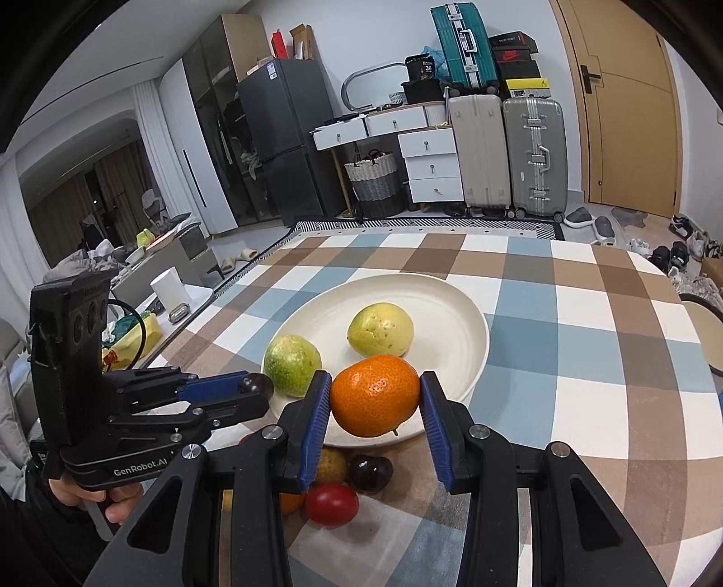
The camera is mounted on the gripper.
- What distance is point (x=467, y=145) from the camera at? Reply in plain English.
- Point (x=467, y=145) appears at a camera distance of 1.74 meters.
- Can you estimate how far point (x=283, y=191) is from point (x=288, y=125)? Reply in plain English.
- From point (x=288, y=125) to point (x=283, y=191) it is 0.75 meters.
- Along the viewing direction, how far away is point (x=288, y=125)? Reply in plain English.
- From the lens, point (x=288, y=125) is about 2.10 meters away.
- Distance of point (x=229, y=216) relative to point (x=467, y=145)? Reply in plain English.
- The real-world distance between point (x=467, y=145) and point (x=229, y=216) is approximately 3.23 meters.
- Say whether point (x=229, y=216) sits closer to the lens than point (x=283, y=191) does.
- No
- Ranking point (x=537, y=191) and point (x=320, y=186) by distance from the camera, which comes out farther? Reply in plain English.
- Of point (x=537, y=191) and point (x=320, y=186), the more remote from the camera is point (x=320, y=186).
- Can you tell how far point (x=326, y=107) is from the camera? Reply in plain English.
- The distance between the lens and point (x=326, y=107) is 2.34 meters.
